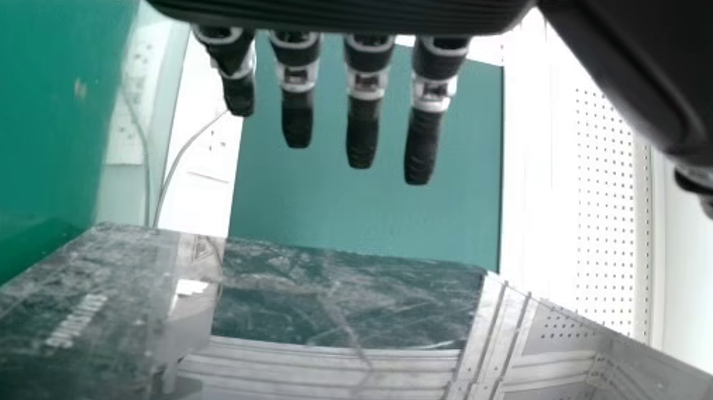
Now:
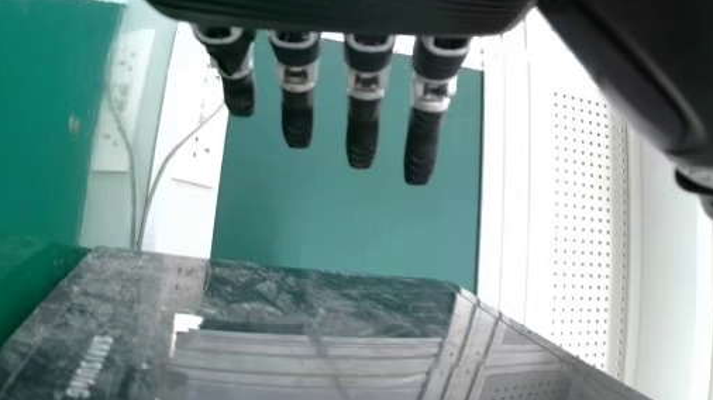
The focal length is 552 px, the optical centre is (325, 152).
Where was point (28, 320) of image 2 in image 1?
[18, 277]
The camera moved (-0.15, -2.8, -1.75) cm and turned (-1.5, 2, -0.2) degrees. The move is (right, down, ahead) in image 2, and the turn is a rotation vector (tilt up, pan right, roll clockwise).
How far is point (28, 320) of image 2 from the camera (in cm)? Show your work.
Match in image 1: (18, 277)
Lens distortion: too large to triangulate
Depth by eye ≈ 21.2 cm
